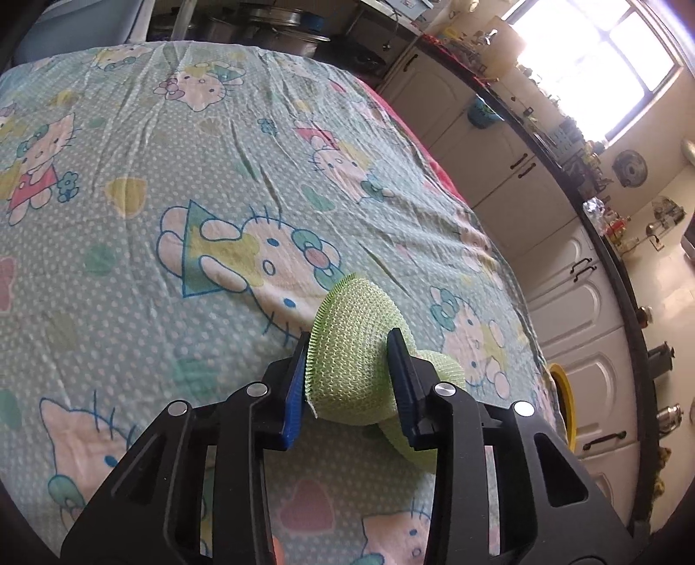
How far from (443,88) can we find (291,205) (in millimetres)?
1331

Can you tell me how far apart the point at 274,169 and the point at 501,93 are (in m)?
1.878

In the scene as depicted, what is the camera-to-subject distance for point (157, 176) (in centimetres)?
13.8

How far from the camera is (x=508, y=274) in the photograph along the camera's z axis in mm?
327

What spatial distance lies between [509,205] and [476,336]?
1329 millimetres

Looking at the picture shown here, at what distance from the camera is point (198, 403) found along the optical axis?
0.101m

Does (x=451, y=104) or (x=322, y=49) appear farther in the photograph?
(x=451, y=104)

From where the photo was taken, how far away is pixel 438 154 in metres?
1.282

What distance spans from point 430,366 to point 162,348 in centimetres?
12.1

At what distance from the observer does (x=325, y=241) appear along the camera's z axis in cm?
18.8

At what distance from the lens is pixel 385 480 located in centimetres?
12.5

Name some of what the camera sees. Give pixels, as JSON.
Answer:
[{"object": "yellow-rimmed bin", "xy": [563, 400]}]

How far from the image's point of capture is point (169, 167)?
0.146m

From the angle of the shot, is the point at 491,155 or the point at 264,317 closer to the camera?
the point at 264,317

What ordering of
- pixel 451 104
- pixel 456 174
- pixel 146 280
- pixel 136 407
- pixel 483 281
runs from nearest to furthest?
pixel 136 407
pixel 146 280
pixel 483 281
pixel 451 104
pixel 456 174

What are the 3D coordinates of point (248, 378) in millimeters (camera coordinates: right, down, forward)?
(-49, 50, 120)

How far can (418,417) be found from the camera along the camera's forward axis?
68mm

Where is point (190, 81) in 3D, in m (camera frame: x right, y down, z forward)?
(-0.169, -0.212, 0.193)
